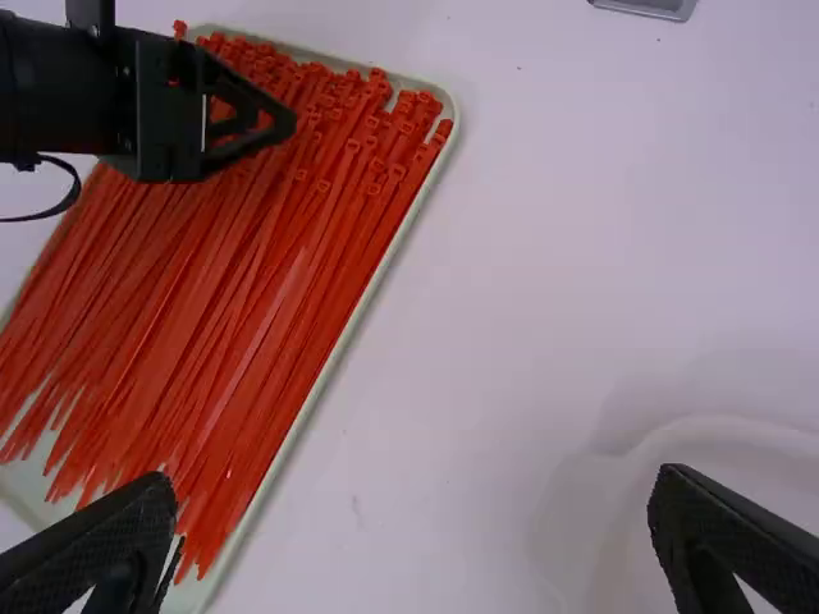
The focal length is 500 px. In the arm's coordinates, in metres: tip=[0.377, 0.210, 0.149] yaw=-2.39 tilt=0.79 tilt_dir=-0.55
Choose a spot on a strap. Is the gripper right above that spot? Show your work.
Strap: at (69, 198)
Spot straight below the gripper: (507, 478)
Gap right in the picture: about -0.323 m
Gap up in the picture: about 0.207 m
Picture right, in the arm's axes = (cos(yaw), sin(yaw)) = (cos(-2.39), sin(-2.39)) = (-0.731, -0.683)
Picture up, in the arm's axes = (-sin(yaw), cos(yaw)) = (0.683, -0.731)
Move = gap right * picture right + gap up * picture up = -0.323 * (-0.731, -0.683) + 0.207 * (0.683, -0.731) = (0.377, 0.069) m
Goal = tip + move = (0.377, 0.210) + (0.377, 0.069) = (0.754, 0.279) m
Distance to move = sqrt(0.377^2 + 0.069^2) = 0.383 m
Lined up (within 0.02 m)? 0.383 >= 0.02, so no
